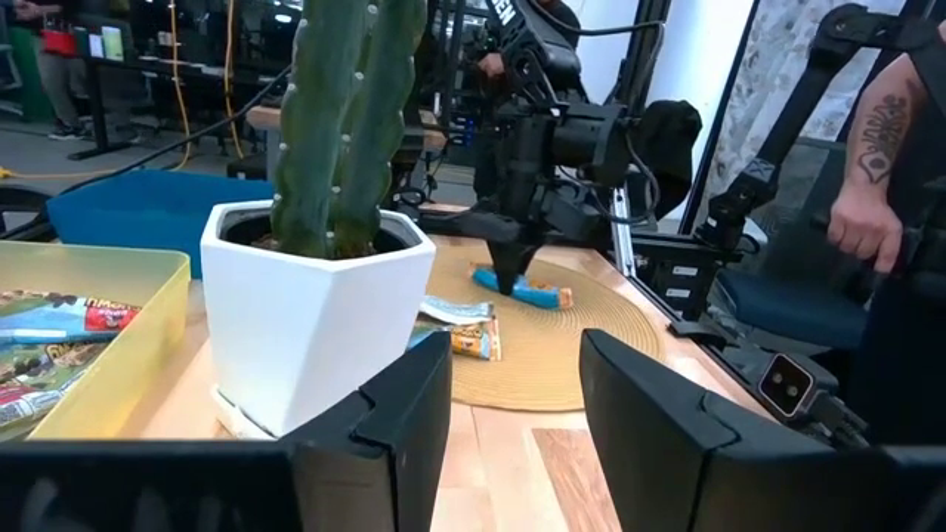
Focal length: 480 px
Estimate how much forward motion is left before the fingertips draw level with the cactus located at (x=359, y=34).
17.3 centimetres
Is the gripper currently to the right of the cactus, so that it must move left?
yes
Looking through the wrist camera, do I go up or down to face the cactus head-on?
up
